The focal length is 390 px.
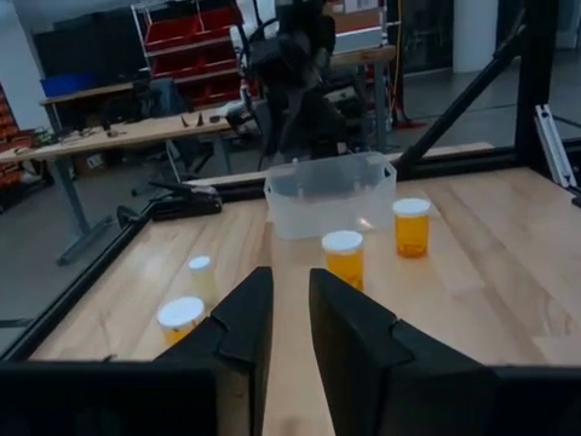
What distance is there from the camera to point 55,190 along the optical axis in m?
4.264

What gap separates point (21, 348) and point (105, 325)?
93 mm

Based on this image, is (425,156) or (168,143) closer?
(425,156)

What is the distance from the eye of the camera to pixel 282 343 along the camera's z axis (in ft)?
1.301

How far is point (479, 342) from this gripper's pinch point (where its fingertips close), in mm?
322

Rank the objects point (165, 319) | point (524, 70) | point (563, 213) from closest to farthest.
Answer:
point (165, 319)
point (563, 213)
point (524, 70)

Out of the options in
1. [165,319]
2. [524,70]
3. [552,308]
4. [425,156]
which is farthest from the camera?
[425,156]

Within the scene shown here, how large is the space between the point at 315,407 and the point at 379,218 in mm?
330

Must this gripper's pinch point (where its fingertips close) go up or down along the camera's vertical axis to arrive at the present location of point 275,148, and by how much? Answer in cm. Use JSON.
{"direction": "up", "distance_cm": 10.5}

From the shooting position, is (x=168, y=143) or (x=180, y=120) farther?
(x=168, y=143)

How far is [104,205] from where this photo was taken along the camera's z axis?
3425 mm

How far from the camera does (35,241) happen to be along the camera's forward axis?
2.974 m

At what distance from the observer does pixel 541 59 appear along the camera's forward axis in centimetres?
66.8

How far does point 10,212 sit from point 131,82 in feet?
5.965

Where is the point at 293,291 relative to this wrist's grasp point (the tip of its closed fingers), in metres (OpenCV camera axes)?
(0.001, 0.069, 0.368)

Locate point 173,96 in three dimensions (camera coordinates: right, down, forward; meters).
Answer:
(-0.955, -0.990, 3.132)

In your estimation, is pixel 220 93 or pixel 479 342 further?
pixel 220 93

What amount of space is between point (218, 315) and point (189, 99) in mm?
3881

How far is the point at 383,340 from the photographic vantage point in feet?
0.220

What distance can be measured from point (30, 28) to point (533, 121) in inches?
199.04

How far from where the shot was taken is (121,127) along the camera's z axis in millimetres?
2614

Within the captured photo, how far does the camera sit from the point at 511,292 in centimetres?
42.7

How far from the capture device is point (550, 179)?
674mm

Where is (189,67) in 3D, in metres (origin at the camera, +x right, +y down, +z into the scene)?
(-0.951, -1.410, 3.611)

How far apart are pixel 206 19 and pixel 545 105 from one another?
3.468m

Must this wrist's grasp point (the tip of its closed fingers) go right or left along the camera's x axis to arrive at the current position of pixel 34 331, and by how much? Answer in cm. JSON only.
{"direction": "left", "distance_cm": 31.2}

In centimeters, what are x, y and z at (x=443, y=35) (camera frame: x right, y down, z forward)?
(192.0, -229.9, 509.1)
